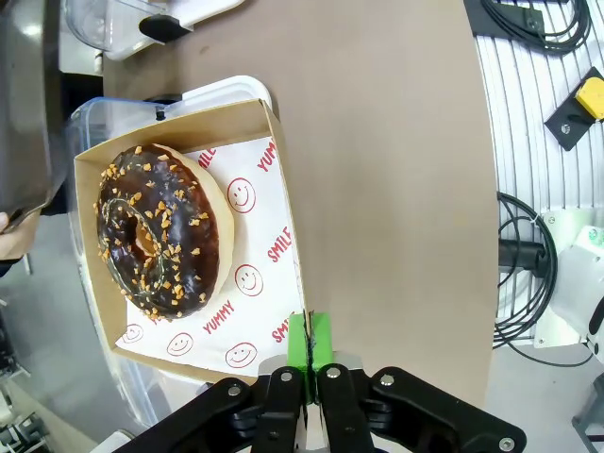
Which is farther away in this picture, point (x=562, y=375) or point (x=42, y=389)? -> point (x=42, y=389)
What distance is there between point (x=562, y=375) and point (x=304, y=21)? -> about 168.4 cm
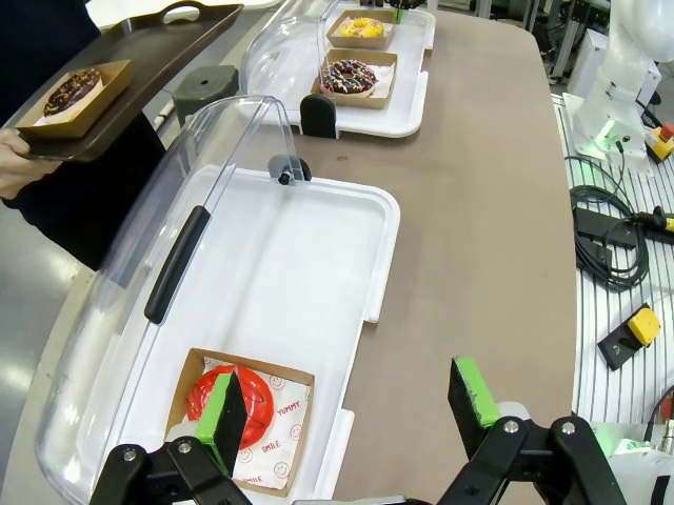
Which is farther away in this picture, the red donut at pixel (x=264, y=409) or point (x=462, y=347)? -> point (x=462, y=347)
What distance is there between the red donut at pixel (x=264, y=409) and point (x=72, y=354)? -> about 19.2 cm
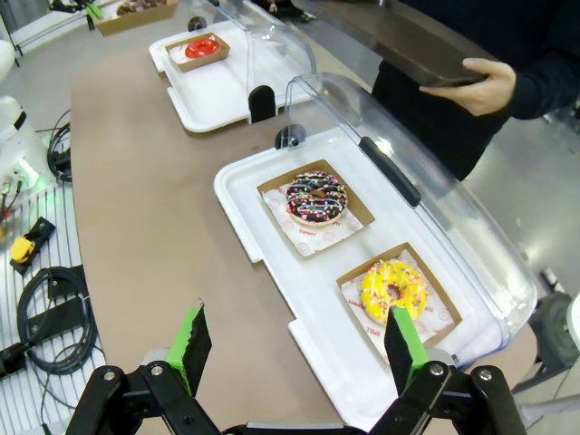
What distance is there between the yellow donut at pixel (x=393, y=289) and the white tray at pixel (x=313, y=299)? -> about 11.2 cm
